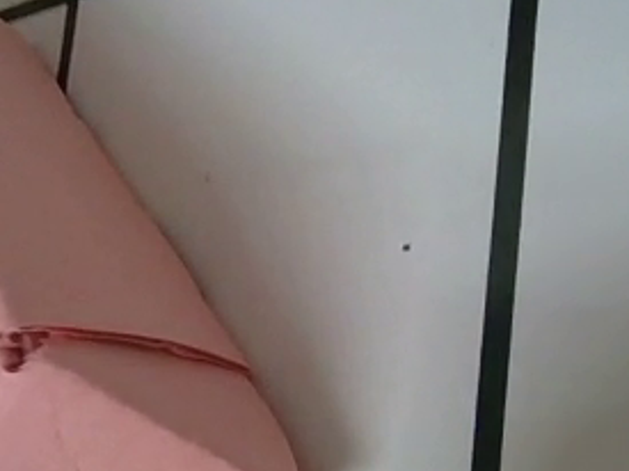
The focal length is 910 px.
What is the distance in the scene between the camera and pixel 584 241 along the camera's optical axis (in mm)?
107

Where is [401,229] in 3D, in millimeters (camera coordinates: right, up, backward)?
(12, 1, -124)

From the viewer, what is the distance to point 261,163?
5.65 inches

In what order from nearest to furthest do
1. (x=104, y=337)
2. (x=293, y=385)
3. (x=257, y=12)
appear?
(x=104, y=337), (x=293, y=385), (x=257, y=12)

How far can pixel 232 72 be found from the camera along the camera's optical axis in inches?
6.01

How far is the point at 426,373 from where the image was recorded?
4.59 inches

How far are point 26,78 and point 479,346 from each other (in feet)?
0.34

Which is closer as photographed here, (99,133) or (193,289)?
(193,289)

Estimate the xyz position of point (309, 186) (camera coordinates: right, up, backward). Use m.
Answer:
(-0.001, 0.007, -0.136)

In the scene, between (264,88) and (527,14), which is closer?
(527,14)

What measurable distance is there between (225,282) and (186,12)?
0.05 metres

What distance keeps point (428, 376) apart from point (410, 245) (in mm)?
18

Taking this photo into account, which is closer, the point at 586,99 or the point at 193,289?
the point at 586,99

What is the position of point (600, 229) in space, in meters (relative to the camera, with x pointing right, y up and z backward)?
(0.034, 0.001, -0.106)

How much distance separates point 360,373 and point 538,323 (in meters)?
0.03

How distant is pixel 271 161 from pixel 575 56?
0.05 m

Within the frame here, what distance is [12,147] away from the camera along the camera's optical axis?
13.9 cm

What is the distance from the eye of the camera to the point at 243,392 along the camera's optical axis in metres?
0.13

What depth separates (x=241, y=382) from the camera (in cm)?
12.9

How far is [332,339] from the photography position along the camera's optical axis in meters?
0.13

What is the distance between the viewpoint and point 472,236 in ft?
0.38

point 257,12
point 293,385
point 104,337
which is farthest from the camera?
point 257,12
